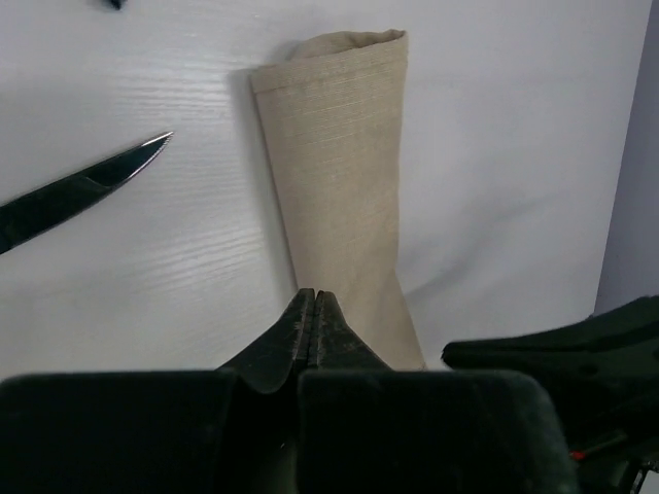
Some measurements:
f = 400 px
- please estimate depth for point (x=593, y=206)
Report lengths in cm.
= 56.5
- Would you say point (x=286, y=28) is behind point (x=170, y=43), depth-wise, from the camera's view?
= Yes
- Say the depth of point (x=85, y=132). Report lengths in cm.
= 17.5
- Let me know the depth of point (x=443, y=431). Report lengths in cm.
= 3.0
